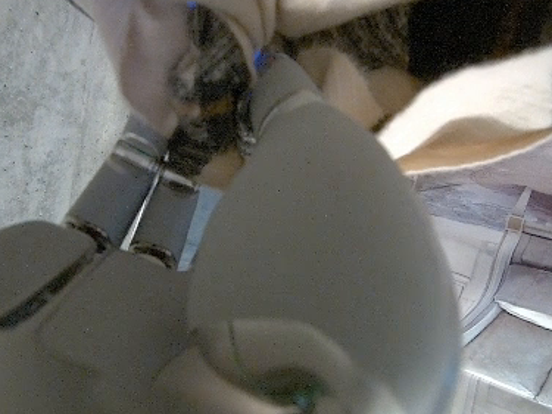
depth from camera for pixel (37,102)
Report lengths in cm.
46.5cm
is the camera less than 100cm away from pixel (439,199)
Yes
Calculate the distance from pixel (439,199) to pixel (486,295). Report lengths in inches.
7.5in
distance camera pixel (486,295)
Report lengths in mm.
623mm
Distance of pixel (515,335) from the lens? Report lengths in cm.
68.6cm
